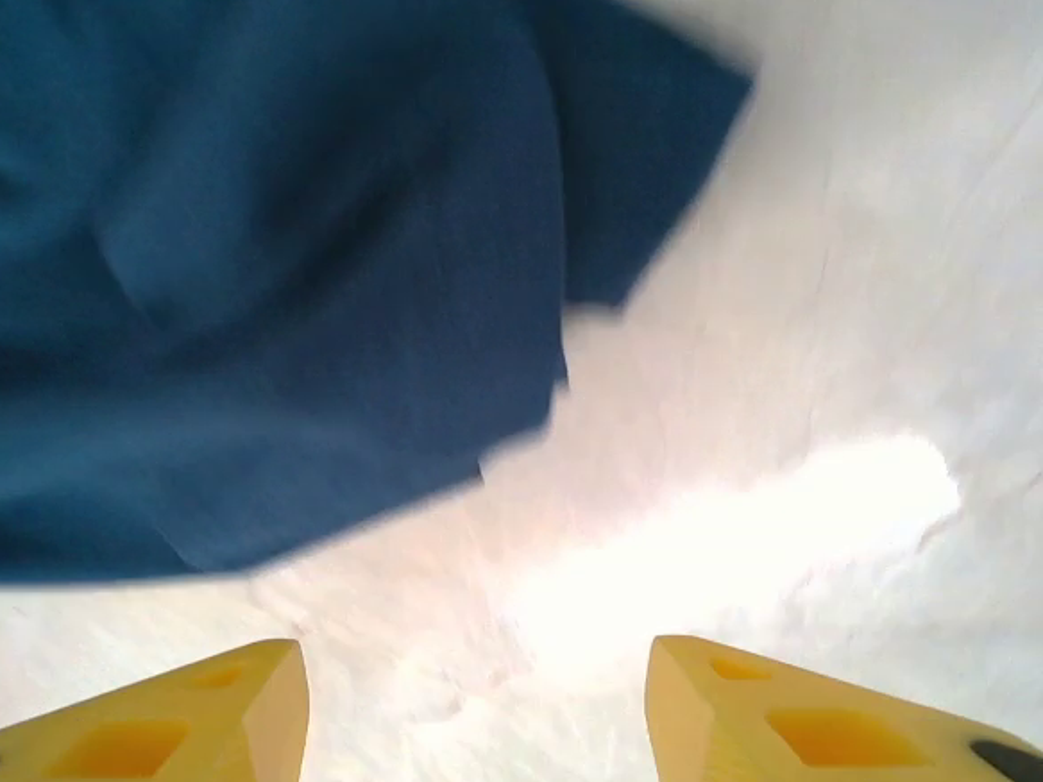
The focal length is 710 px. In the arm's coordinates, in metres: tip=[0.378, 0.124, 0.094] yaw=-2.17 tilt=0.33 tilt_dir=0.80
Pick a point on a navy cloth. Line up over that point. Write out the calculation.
Navy cloth: at (249, 240)
Going straight down, the gripper lands at: (579, 433)
Offset right in the image ≈ -0.072 m
Offset up in the image ≈ 0.044 m
Image right, in the arm's axes = (cos(yaw), sin(yaw)) = (cos(-2.17), sin(-2.17)) = (-0.564, -0.826)
Image up, in the arm's axes = (-sin(yaw), cos(yaw)) = (0.826, -0.564)
Move = offset right * image right + offset up * image up = -0.072 * (-0.564, -0.826) + 0.044 * (0.826, -0.564) = (0.077, 0.035) m
Goal = tip + move = (0.378, 0.124) + (0.077, 0.035) = (0.455, 0.159) m
Distance to move = sqrt(0.077^2 + 0.035^2) = 0.085 m
Already lined up (within 0.02 m)? 0.085 >= 0.02, so no
